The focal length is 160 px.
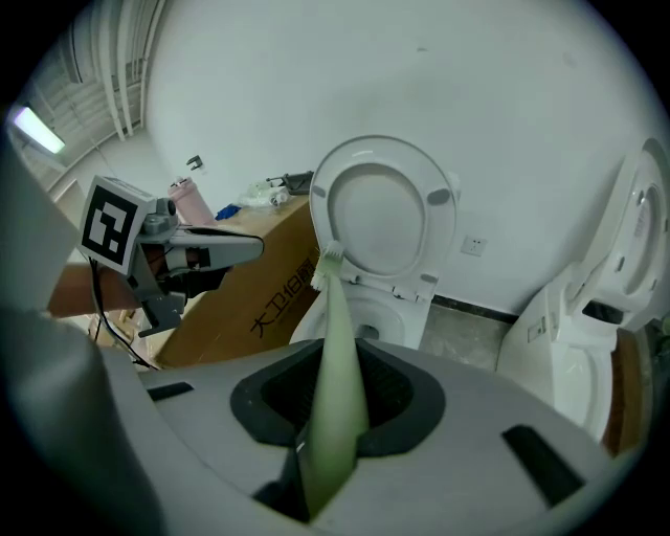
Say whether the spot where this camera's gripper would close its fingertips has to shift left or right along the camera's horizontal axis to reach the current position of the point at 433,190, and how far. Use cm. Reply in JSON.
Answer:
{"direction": "right", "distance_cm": 18.1}

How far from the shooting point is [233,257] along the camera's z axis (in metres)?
0.157

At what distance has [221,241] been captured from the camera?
143 mm

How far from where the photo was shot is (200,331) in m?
0.322

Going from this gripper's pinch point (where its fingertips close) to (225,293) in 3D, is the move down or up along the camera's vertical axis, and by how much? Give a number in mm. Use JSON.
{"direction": "down", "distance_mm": 28}

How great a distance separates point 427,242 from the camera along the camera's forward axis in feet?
1.027

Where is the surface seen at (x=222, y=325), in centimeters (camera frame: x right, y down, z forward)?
(-32.9, 17.6, 37.9)

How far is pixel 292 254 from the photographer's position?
56.3 centimetres

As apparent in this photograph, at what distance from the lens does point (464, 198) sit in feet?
1.334

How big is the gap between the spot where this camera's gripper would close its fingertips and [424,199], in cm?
28.9

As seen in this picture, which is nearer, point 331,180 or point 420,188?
point 420,188

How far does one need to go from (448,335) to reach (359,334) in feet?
1.616

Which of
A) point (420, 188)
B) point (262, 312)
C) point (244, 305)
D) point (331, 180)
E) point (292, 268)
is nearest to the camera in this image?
point (420, 188)

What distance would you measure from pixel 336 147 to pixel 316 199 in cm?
14.6

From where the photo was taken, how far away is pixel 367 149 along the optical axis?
26.3cm

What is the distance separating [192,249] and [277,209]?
49.4cm

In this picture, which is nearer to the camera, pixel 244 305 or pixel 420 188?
pixel 420 188

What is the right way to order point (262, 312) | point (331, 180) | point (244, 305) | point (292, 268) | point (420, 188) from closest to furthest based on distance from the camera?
point (420, 188) < point (331, 180) < point (244, 305) < point (262, 312) < point (292, 268)

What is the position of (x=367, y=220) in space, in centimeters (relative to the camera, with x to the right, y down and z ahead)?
(7.7, -10.9, 38.4)

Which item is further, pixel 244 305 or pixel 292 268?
pixel 292 268

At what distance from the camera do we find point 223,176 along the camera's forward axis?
101.2 centimetres

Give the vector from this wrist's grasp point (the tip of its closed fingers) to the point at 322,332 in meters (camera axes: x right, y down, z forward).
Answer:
(-0.046, 0.203, 0.454)

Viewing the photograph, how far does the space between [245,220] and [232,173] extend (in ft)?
2.210

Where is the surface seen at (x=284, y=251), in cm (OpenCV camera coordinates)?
(-18.2, -4.1, 52.5)

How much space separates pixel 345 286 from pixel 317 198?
0.324 m

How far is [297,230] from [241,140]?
713mm

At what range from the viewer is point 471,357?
574 millimetres
